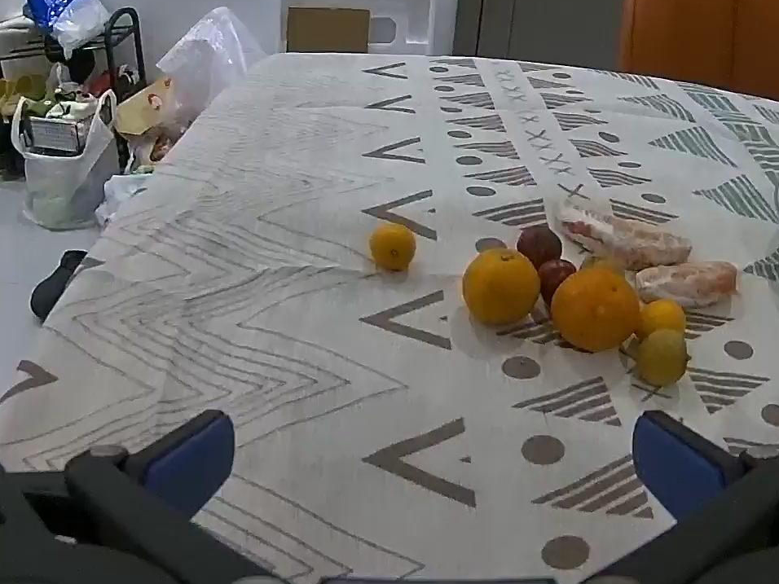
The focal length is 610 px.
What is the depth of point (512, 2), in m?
1.67
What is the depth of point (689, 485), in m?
0.11
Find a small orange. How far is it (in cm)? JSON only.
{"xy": [499, 288], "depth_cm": 29.0}
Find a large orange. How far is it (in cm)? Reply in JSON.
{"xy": [594, 306], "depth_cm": 27.6}
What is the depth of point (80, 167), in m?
1.43
